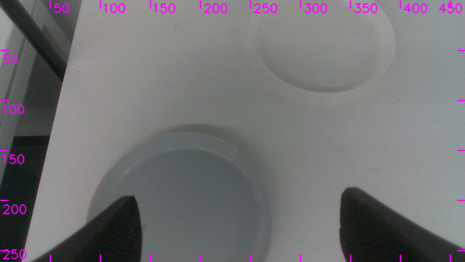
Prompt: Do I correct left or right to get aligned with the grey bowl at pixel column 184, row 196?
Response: left

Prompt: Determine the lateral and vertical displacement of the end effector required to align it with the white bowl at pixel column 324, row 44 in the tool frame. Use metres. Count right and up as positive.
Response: 0.121, 0.015

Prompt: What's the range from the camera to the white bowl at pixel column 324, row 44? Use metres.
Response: 0.445

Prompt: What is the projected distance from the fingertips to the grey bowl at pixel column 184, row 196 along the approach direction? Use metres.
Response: 0.204

